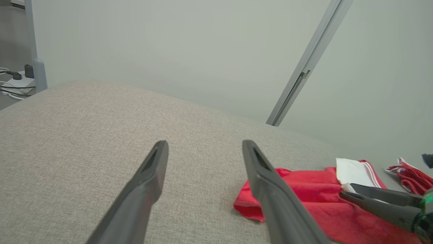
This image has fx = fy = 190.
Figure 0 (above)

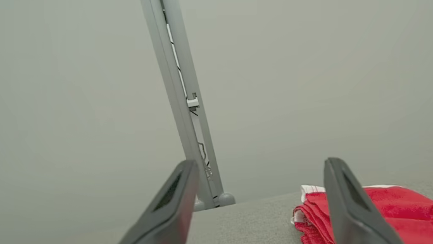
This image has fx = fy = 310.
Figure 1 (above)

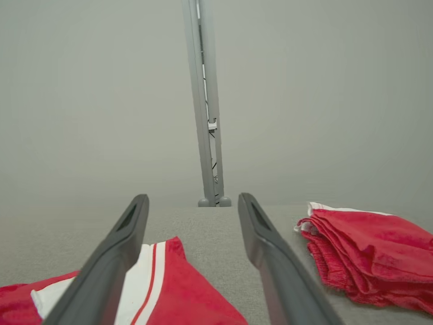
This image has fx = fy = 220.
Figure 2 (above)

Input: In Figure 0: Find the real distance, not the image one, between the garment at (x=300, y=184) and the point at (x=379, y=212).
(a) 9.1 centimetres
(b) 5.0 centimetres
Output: (a)
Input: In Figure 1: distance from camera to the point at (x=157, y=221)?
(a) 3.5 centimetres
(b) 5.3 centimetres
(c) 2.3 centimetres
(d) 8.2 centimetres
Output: (d)
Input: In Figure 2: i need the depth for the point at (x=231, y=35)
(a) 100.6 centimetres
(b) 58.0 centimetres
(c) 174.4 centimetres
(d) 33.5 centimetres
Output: (b)
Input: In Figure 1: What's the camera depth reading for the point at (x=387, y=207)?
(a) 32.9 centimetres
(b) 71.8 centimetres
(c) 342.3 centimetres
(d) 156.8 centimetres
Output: (a)
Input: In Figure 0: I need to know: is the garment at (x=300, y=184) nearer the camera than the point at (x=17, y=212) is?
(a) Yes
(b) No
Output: (b)
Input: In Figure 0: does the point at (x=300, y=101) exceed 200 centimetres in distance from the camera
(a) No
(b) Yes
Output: (a)
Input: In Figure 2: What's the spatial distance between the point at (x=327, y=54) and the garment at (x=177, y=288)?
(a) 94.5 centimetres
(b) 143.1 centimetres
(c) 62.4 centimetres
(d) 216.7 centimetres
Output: (c)
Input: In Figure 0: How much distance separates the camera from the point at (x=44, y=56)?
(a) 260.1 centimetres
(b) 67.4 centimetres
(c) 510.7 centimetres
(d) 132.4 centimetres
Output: (b)
